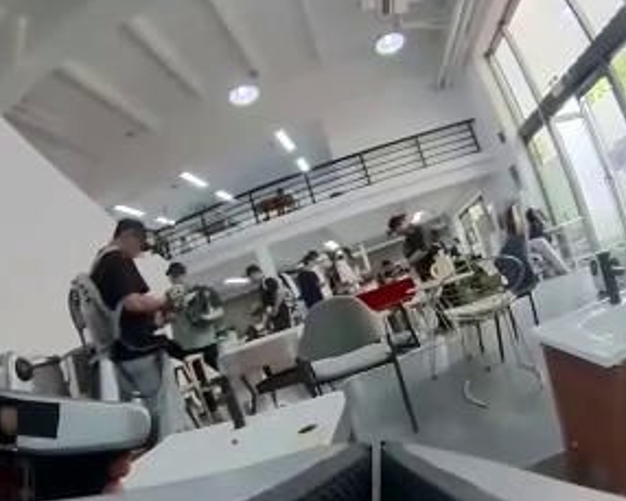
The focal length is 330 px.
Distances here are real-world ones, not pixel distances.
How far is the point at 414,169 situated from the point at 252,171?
3271 millimetres

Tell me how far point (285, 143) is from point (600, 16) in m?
5.64

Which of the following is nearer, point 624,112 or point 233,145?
point 624,112

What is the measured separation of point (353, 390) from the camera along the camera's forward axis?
269.2 centimetres

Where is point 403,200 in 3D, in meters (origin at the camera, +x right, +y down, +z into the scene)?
(1.757, -1.010, 6.296)

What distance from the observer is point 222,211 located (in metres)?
6.99

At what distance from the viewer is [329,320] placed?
5.180 feet

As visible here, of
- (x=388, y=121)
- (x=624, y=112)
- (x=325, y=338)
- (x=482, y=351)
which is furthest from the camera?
(x=388, y=121)

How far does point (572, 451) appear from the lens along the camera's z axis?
80.6cm

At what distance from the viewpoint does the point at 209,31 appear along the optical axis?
4.76 m

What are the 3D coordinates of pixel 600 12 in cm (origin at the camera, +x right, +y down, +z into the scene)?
(323.6, -299.9, 258.9)

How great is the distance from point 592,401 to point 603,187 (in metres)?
4.74

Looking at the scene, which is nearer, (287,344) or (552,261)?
(287,344)

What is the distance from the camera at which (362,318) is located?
5.112ft

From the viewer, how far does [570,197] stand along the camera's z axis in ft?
14.41

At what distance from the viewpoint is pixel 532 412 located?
1.23 metres

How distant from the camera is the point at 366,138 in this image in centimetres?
646.9

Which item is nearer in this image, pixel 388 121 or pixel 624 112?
pixel 624 112

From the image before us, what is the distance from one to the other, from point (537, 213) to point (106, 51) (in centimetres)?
730.0

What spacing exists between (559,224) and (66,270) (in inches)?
277.62

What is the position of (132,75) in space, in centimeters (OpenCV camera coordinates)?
(-298.8, -283.1, 494.9)

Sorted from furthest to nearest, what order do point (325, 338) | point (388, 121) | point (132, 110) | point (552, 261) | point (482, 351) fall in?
point (388, 121)
point (132, 110)
point (552, 261)
point (482, 351)
point (325, 338)

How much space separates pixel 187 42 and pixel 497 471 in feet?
20.28
